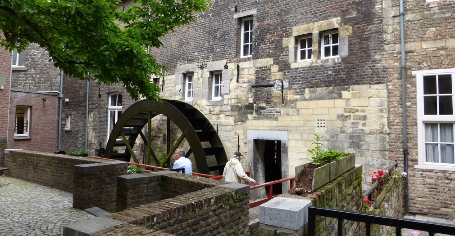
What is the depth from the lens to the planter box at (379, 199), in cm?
548.0
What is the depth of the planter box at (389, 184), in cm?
608.2
